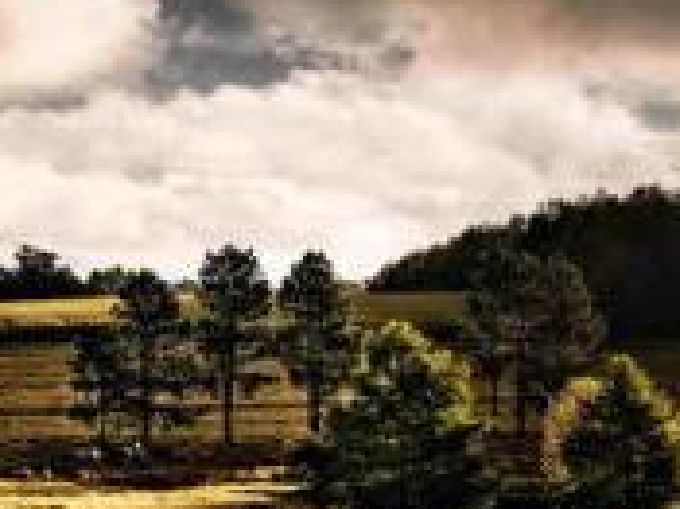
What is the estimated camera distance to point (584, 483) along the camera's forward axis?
64973 mm

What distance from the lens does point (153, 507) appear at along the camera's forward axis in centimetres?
8068

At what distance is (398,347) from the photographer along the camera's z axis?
243 ft

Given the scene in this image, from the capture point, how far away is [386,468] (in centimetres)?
6849

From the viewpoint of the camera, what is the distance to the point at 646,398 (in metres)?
65.8
